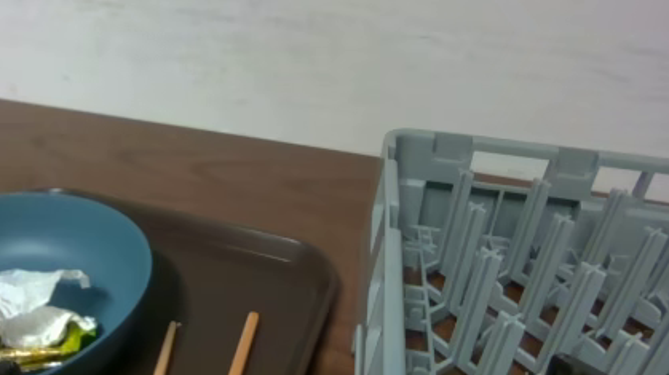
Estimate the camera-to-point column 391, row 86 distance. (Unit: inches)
22.5 inches.
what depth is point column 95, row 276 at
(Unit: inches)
13.8 inches.
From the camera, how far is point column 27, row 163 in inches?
19.9 inches.
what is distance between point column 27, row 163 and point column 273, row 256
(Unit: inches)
11.7 inches.
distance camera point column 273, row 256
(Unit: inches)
16.1 inches.
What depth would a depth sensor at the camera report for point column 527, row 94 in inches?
21.7 inches.
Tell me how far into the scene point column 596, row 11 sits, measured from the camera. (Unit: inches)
20.2 inches.
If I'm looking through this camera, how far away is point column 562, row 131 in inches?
22.0 inches.
